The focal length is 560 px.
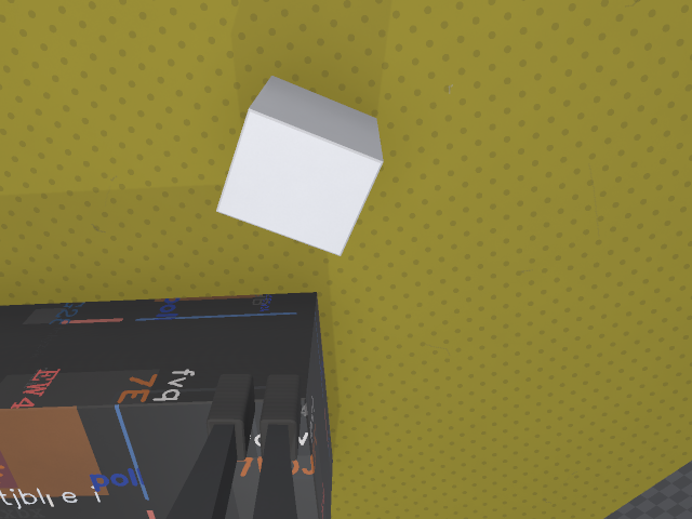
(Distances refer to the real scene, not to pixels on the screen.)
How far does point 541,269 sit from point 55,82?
28.2cm

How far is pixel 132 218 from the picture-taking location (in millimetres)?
315

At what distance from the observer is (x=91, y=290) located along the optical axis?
0.34 metres

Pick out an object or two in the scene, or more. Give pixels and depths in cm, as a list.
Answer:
- box (147, 401): 25.8 cm
- block (303, 167): 22.4 cm

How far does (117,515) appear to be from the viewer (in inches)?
11.52

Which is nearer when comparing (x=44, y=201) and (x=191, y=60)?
(x=191, y=60)

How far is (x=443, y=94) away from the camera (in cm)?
28.1

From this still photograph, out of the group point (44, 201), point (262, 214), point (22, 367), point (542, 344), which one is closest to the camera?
point (262, 214)

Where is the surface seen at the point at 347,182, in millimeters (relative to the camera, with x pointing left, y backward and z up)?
(-1, -227, 32)

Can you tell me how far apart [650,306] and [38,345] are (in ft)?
1.17

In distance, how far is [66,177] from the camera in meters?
0.30

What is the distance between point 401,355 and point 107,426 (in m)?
0.18

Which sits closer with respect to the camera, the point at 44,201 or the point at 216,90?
the point at 216,90

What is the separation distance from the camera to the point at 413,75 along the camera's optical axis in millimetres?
276

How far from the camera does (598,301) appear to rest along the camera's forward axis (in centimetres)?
33.8

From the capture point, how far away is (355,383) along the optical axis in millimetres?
370

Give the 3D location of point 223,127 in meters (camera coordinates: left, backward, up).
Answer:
(0.064, -0.289, 0.069)

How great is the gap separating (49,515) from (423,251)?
24.6 centimetres
